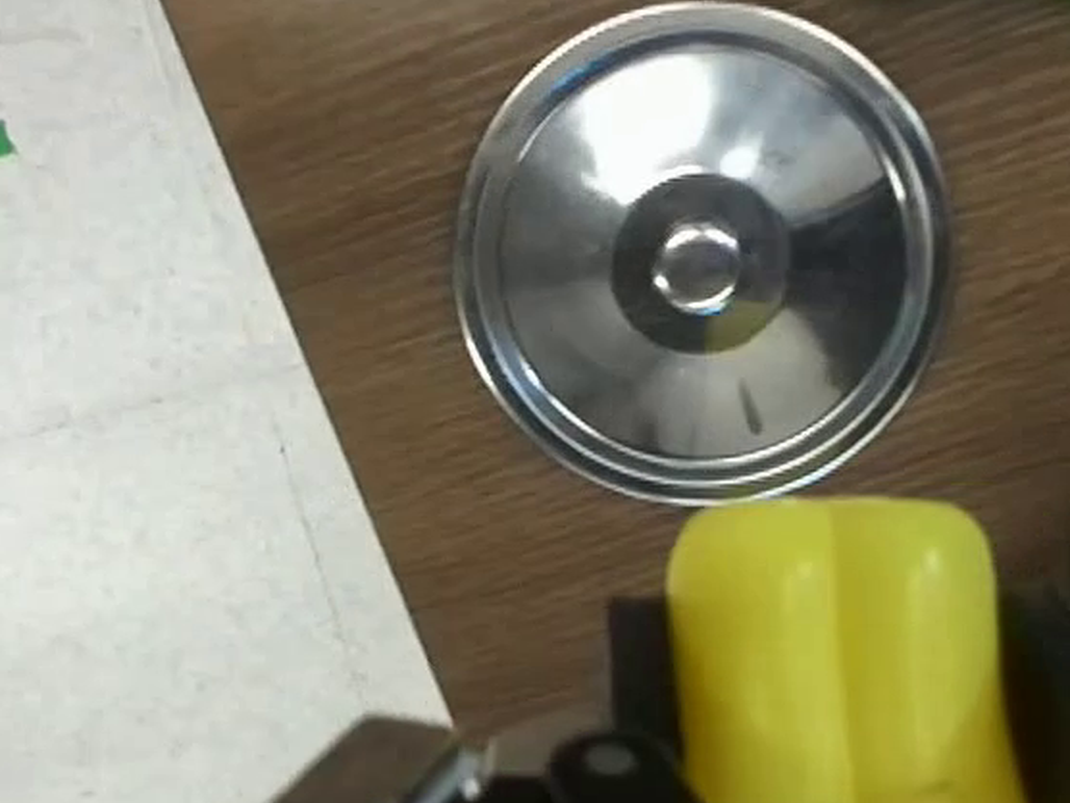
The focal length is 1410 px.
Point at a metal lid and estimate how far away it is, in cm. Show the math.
Location: (707, 395)
Edge pixels: (457, 254), (945, 254)
Size in the image = 945 - 457 = 488 px
Actual size ≈ 9.5 cm
Depth = focal length · actual size / size in the image = 1410 · 9.5 / 488 = 27.4 cm
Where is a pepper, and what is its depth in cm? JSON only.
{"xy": [836, 703], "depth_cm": 15.8}
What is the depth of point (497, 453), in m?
0.292
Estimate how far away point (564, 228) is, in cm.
27.4
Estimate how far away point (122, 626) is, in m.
1.011
